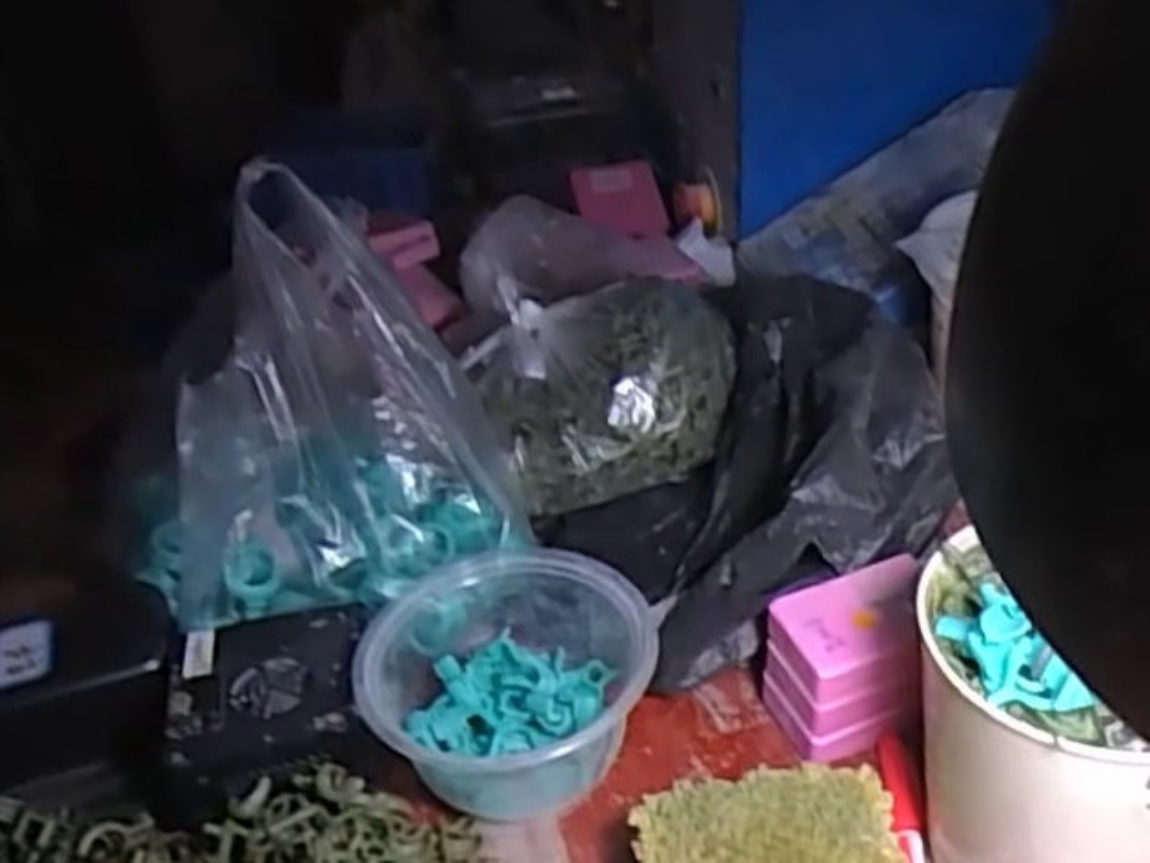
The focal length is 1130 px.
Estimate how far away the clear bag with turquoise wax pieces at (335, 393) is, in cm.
47.3
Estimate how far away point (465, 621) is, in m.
0.44
